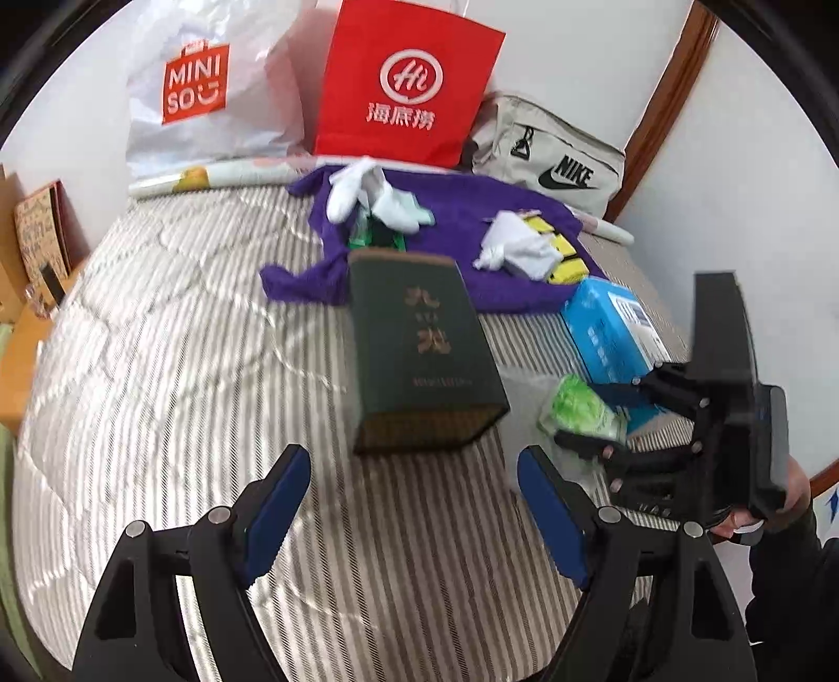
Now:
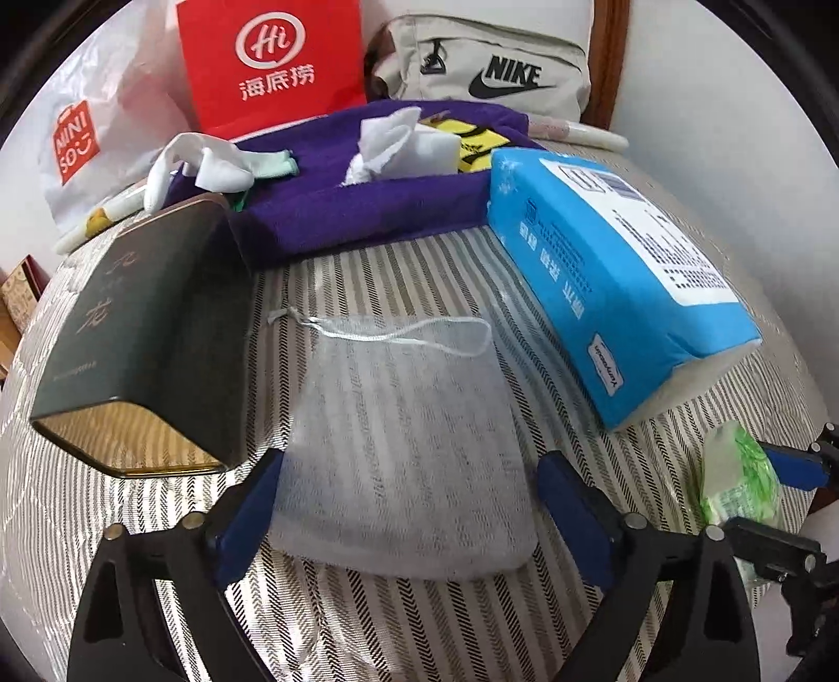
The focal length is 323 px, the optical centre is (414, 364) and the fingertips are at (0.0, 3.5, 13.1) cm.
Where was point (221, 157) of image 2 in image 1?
[395, 197]
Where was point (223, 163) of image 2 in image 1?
[399, 204]
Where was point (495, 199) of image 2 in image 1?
[575, 304]
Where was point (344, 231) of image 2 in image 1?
[500, 305]
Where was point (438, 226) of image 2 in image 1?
[537, 310]
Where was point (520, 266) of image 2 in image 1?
[579, 348]
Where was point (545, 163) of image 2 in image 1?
[610, 297]
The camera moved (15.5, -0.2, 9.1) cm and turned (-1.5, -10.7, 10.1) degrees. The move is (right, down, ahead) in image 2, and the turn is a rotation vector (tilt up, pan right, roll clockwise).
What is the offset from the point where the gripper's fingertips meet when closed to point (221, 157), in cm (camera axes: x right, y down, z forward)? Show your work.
Same point in image 1: (395, 197)
Lens distortion: too large to triangulate
Estimated depth ~ 17.8 cm
Right of the camera ~ -15.0 cm
Down from the camera ~ -16.1 cm
From the fingertips = (right, down, depth) - fingertips = (-15.0, -16.1, 17.8) - (0.0, 3.5, 13.1) = (-15.0, -19.6, 4.7) cm
Between the fingers? no
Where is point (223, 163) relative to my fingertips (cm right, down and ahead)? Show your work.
Same point in image 1: (399, 204)
Lens distortion: too large to triangulate
Estimated depth ~ 17.6 cm
Right of the camera ~ -14.4 cm
Down from the camera ~ -15.2 cm
From the fingertips = (right, down, depth) - fingertips = (-14.4, -15.2, 17.6) - (0.0, 3.5, 13.1) = (-14.4, -18.7, 4.5) cm
Between the fingers? no
